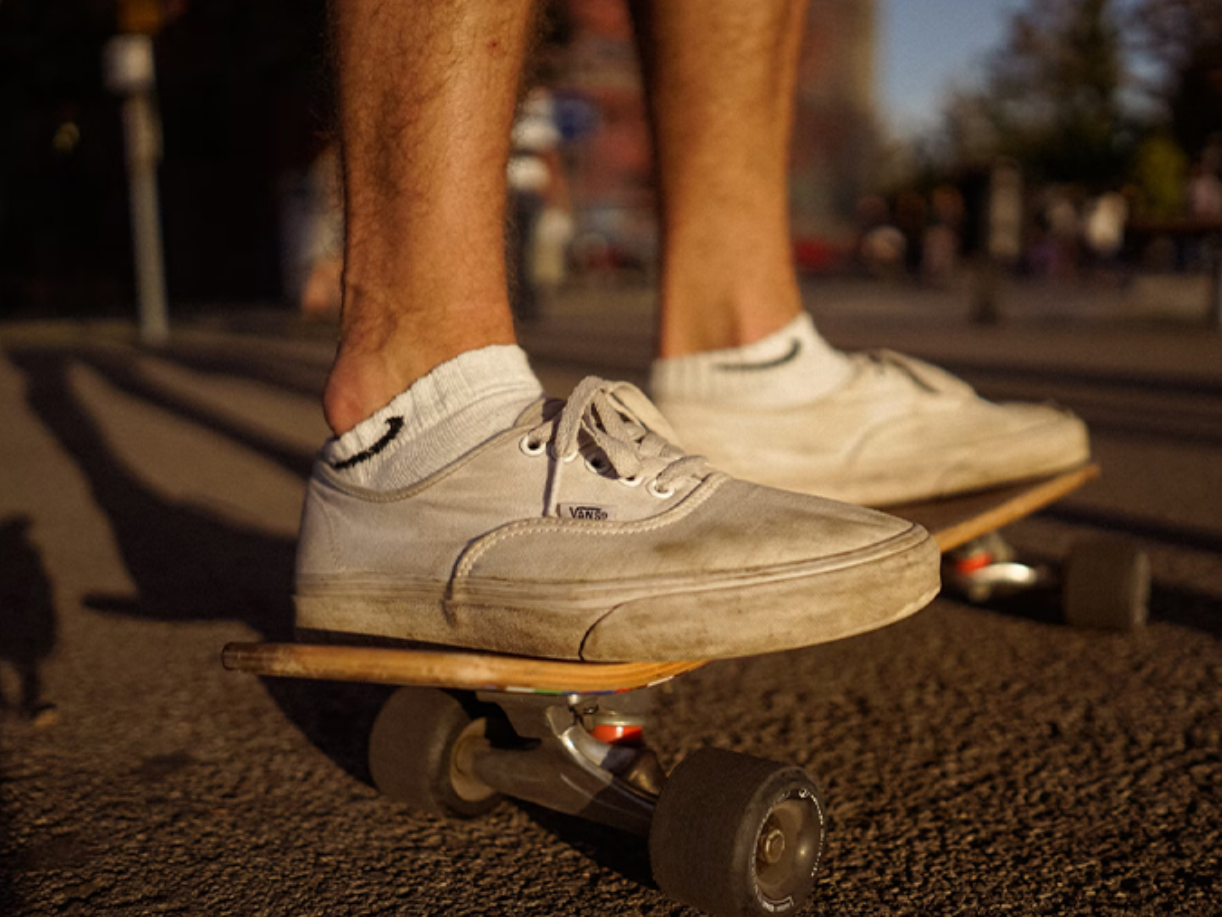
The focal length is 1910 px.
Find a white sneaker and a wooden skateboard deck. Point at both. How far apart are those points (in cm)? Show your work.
White sneaker: at (601, 547), depth ≈ 82.6 cm
Wooden skateboard deck: at (613, 673), depth ≈ 81.9 cm
Offset in the image plane ≈ 5.5 cm
Depth offset = 82.6 − 81.9 = 0.7 cm
Distance = √(offset in the image plane² + depth offset²) = √(5.5² + 0.7²) = 5.5 cm
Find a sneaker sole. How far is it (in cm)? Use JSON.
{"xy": [648, 614], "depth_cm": 81.0}
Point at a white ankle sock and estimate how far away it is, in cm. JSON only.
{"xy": [436, 418], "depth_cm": 88.5}
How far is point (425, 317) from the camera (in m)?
0.900
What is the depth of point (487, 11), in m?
0.881
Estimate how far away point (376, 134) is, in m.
0.889
